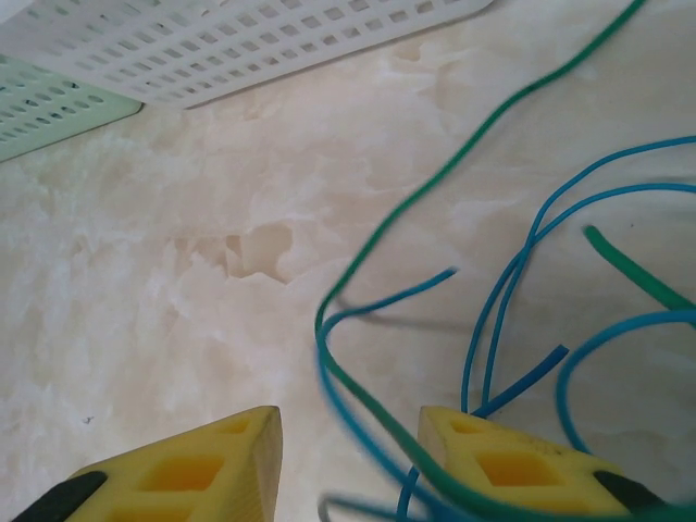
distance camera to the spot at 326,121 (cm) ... 20
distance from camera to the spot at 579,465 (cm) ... 6
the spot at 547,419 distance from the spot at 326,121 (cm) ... 15
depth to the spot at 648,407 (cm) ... 11
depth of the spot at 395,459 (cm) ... 14
